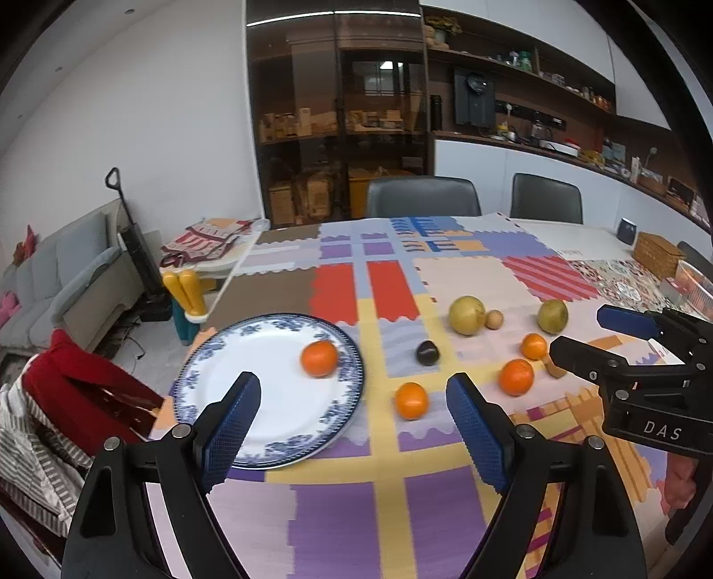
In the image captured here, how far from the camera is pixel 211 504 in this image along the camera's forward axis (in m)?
0.166

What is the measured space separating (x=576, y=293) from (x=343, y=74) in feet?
4.337

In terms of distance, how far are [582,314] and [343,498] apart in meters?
0.444

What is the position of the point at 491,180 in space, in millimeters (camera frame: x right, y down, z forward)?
(676, -602, 1122)

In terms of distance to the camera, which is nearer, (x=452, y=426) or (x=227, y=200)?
(x=452, y=426)

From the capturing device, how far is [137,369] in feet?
3.955

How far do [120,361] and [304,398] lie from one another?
1757mm

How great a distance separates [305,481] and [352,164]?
4.722 ft

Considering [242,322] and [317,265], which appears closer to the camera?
[242,322]

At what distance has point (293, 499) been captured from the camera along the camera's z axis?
0.179m

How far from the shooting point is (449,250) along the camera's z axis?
541 millimetres

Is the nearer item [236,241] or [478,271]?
[478,271]

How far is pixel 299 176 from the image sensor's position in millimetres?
1290

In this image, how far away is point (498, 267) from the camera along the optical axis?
1.545ft

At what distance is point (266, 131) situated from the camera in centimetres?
109.6

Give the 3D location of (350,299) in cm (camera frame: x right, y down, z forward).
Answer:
(-0.4, -0.6, 41.0)

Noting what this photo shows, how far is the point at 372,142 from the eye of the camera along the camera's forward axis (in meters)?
1.248

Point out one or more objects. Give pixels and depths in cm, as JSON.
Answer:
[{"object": "plate", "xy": [214, 379], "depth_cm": 28.2}, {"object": "counter", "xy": [392, 512], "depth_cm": 16.7}]
